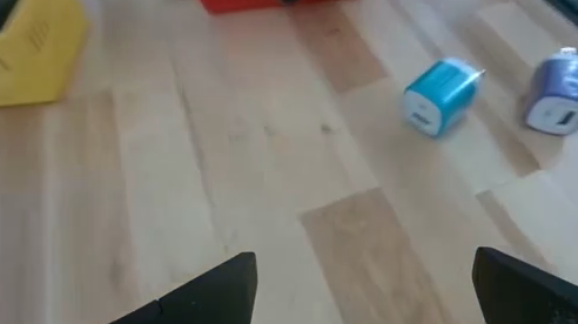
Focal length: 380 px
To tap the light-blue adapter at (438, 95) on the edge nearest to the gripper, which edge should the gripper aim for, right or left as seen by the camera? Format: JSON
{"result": "left"}

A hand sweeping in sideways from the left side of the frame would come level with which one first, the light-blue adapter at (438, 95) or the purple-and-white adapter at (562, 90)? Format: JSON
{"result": "the light-blue adapter"}

